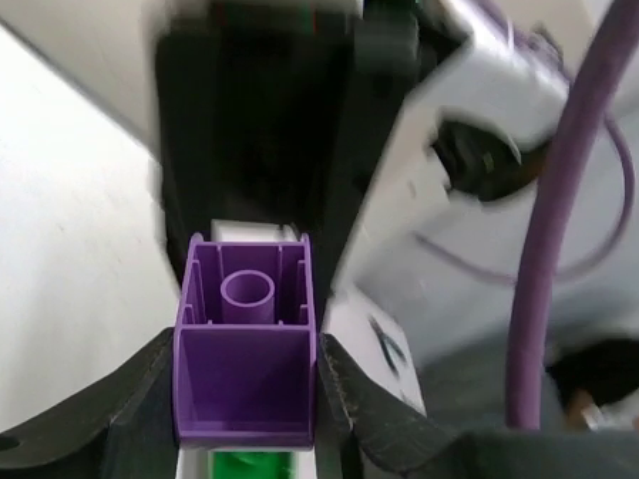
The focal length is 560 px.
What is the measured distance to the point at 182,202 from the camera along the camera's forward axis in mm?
184

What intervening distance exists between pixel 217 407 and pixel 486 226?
1.038 m

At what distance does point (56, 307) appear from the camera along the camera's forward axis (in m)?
0.490

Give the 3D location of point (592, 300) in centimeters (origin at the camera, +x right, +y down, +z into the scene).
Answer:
(68.4, 15.6, 145.6)

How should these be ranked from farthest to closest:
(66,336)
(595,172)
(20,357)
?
(595,172) > (66,336) > (20,357)

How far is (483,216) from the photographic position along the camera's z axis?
1.093 metres

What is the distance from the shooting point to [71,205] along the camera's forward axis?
0.583m

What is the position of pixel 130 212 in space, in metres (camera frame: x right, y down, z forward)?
(-0.229, -0.033, 0.662)

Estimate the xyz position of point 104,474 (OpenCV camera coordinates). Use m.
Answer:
(-0.030, 0.033, 0.074)

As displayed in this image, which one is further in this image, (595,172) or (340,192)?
(595,172)

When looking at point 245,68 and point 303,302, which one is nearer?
point 303,302

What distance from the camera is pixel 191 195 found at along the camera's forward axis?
0.603 ft

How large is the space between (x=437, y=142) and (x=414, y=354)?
3.048 ft

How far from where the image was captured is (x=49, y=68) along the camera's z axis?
2.245ft

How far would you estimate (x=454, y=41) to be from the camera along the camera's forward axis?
311mm

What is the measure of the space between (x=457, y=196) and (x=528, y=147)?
83 mm

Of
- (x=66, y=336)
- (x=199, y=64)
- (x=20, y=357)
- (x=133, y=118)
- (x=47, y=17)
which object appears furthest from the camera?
(x=133, y=118)

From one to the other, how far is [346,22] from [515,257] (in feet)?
3.608

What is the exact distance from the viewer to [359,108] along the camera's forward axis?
0.176 metres

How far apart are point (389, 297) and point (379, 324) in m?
0.098

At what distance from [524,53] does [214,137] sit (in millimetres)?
305

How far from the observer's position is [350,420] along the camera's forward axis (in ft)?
0.281

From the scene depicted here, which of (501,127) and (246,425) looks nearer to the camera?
(246,425)
